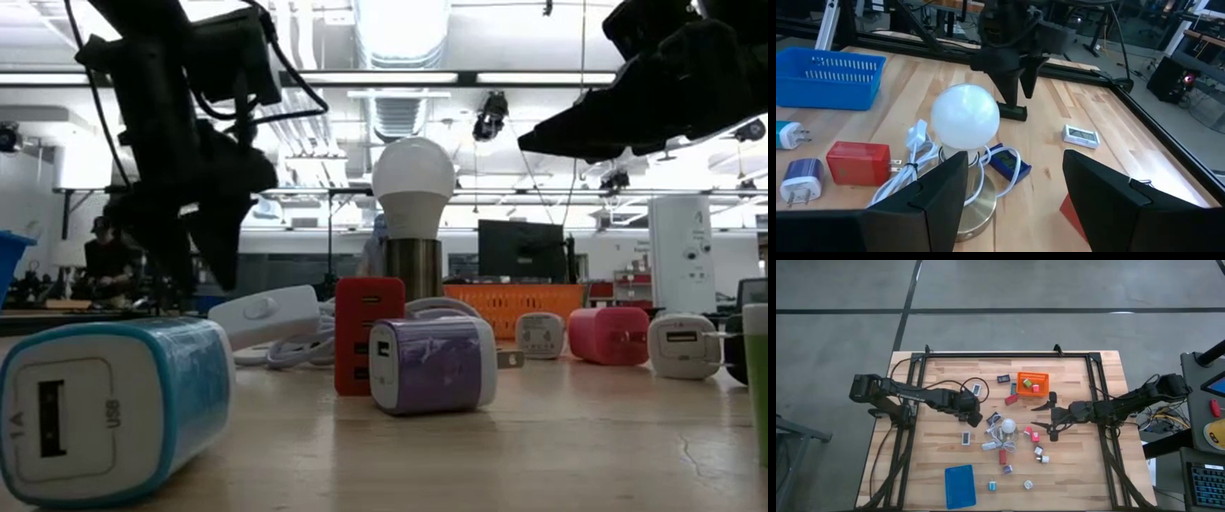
Prompt: how far forward along the approach axis is the red charger at (x=858, y=163) relative to the finger tips
Response: about 11.8cm

Prompt: Need the left-right offset of the red charger at (x=858, y=163) wrt the fingertips.
Response: 16.2cm left

